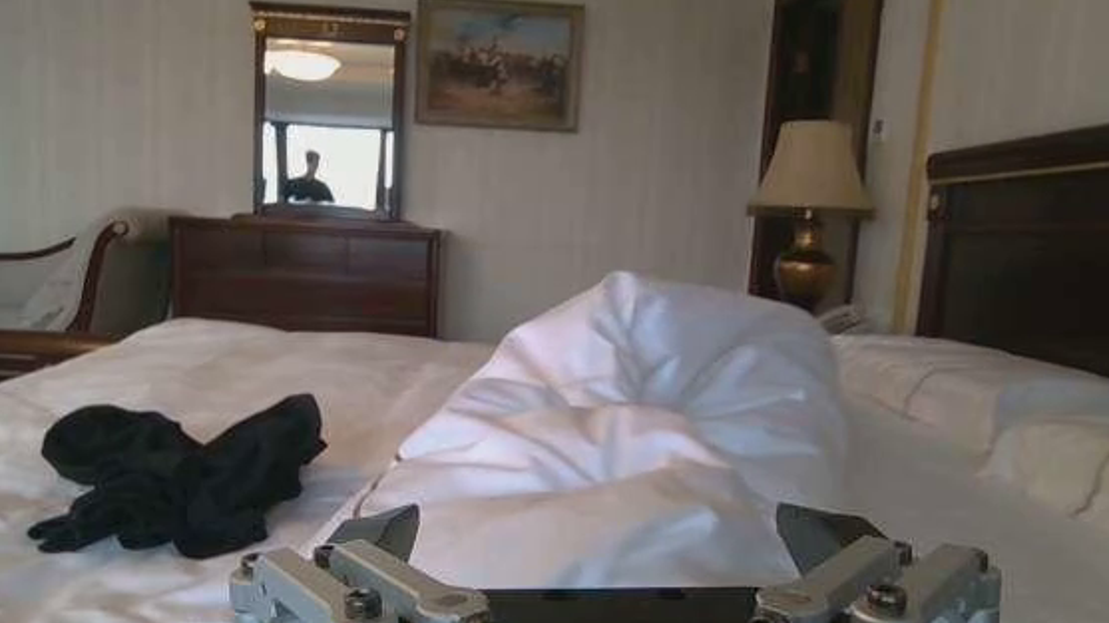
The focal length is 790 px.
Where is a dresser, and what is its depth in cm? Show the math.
Pixel: (305, 271)
Edge pixels: (173, 266), (438, 281)
Apparent size = sqrt((438 - 173)^2 + (281 - 266)^2) = 265 px
Physical size: about 113.9 cm
Depth = focal length * physical size / apparent size = 790 * 113.9 / 265 = 339.6 cm
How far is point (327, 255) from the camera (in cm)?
342.3
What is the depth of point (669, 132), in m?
3.934
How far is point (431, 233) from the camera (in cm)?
344.4
